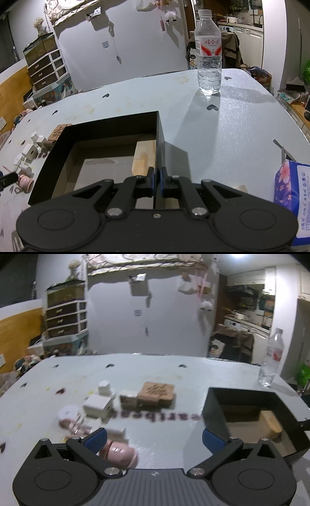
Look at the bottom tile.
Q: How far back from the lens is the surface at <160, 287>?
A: 94.3 centimeters.
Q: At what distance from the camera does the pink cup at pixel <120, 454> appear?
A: 19.9 centimeters.
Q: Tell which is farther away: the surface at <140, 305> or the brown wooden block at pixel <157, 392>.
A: The surface at <140, 305>.
